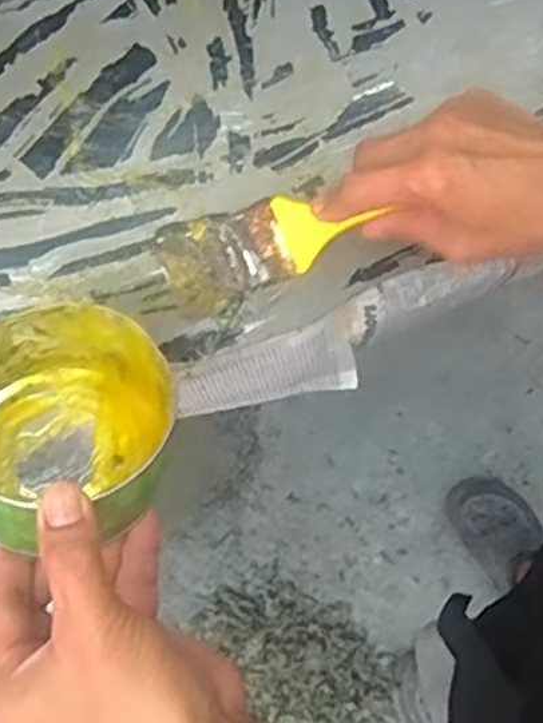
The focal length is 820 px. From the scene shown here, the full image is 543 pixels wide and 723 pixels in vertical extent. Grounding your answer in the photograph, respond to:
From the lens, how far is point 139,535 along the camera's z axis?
1.370 feet

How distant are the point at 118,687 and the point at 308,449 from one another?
3.562 feet

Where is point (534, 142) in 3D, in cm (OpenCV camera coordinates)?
(13.2, -11.0, 39.2)

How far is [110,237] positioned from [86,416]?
0.414 feet

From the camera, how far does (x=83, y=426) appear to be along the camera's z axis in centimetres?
43.3

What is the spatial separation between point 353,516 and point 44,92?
1001 millimetres

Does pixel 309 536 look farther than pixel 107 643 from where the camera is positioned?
Yes

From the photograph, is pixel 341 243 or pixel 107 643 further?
pixel 341 243

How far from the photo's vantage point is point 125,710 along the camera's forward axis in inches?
13.27

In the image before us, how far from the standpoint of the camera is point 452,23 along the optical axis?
51.7 cm

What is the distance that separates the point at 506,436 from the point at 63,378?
42.98 inches

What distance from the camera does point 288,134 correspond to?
50.6cm

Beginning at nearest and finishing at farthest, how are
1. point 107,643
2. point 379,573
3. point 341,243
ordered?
point 107,643 < point 341,243 < point 379,573

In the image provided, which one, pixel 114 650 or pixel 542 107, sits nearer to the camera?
pixel 114 650

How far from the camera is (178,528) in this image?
1.42 meters

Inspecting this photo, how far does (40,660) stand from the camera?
0.35m

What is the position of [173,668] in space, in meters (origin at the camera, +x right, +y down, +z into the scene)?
(-0.038, 0.122, 0.348)

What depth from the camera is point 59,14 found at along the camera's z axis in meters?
0.53

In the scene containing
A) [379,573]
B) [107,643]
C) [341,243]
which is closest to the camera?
[107,643]

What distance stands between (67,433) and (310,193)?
0.20 metres

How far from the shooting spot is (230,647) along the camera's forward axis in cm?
132.4

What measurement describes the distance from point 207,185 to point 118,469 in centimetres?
18.5

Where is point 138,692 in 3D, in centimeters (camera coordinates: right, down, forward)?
(-5.0, 12.6, 33.8)
